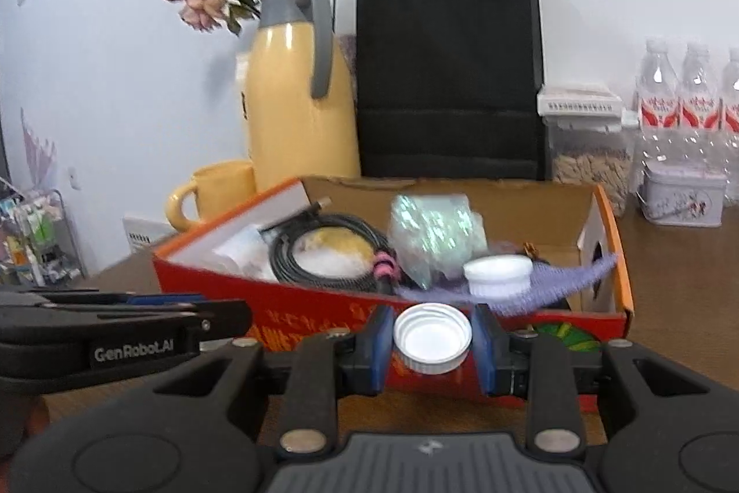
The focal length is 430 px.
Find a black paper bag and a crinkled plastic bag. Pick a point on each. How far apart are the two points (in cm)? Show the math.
Black paper bag: at (449, 40), depth ≈ 52.4 cm
Crinkled plastic bag: at (436, 232), depth ≈ 26.6 cm
Difference in the image plane ≈ 23.3 cm
Depth difference = 52.4 − 26.6 = 25.8 cm
Distance = √(difference in the image plane² + depth difference²) = √(23.3² + 25.8²) = 34.8 cm
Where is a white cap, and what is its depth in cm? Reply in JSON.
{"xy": [432, 334], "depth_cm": 12.3}
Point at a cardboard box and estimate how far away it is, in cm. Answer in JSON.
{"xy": [568, 222], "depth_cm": 40.8}
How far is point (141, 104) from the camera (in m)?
0.926
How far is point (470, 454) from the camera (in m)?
0.054
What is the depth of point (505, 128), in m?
0.529
